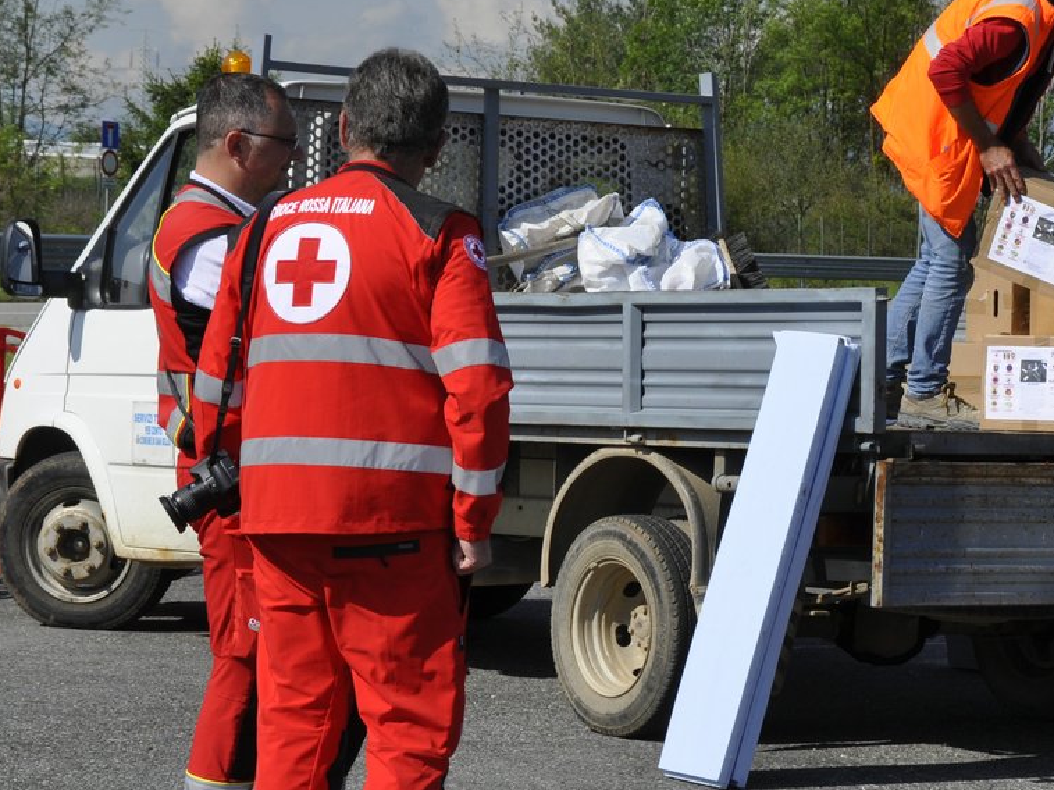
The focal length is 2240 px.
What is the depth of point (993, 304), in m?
7.641
